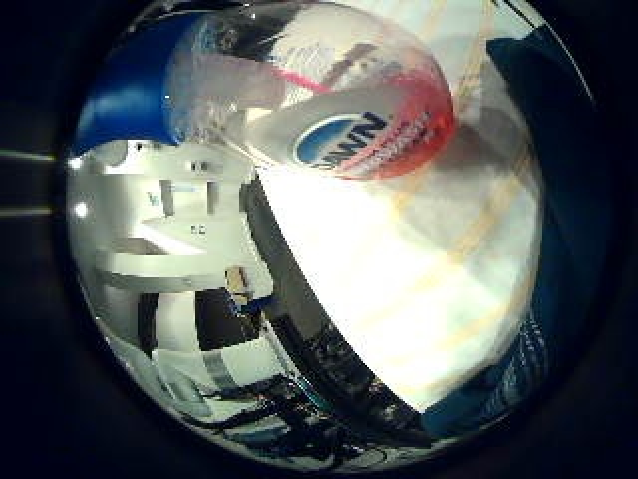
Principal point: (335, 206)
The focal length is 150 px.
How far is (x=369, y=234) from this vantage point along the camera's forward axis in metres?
0.159

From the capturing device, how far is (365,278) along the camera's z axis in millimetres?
159

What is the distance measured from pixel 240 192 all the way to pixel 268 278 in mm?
1626

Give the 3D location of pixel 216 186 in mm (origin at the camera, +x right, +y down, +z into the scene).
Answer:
(-2224, -193, 2119)

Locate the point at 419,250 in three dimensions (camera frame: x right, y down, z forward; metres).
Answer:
(0.071, 0.048, 0.121)

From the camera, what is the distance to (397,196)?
5.47 inches

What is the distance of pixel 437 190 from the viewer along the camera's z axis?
0.114 metres

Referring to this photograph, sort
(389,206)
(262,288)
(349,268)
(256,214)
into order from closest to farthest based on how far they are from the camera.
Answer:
1. (389,206)
2. (349,268)
3. (262,288)
4. (256,214)

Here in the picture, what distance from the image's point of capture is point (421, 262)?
0.119 meters

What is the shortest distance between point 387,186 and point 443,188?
0.176ft

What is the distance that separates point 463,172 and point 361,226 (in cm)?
11.5

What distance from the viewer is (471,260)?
8.8cm

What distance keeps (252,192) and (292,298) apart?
6.373 feet

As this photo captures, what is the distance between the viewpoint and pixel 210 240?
198.5 cm

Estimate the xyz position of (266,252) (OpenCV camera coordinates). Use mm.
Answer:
(-1169, 843, 2047)

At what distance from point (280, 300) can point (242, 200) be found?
192.8 centimetres

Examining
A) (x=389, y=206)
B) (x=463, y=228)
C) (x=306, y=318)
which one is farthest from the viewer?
(x=306, y=318)

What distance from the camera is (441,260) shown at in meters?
0.107

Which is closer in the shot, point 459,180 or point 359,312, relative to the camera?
point 459,180

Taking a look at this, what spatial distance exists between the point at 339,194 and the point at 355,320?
17.3 cm

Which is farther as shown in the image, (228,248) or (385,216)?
(228,248)

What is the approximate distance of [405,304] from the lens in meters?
0.122

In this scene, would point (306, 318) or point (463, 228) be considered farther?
point (306, 318)
